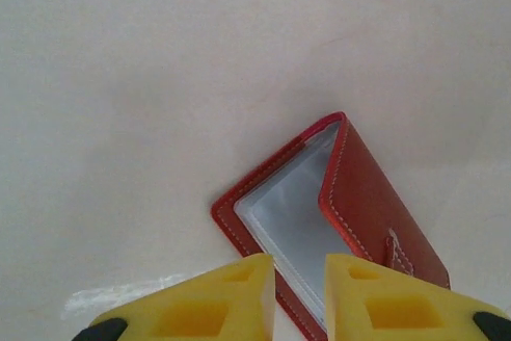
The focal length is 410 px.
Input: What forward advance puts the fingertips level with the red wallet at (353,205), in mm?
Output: 56 millimeters
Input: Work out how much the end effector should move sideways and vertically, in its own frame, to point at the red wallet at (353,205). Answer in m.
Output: 0.021 meters to the right, then 0.023 meters down
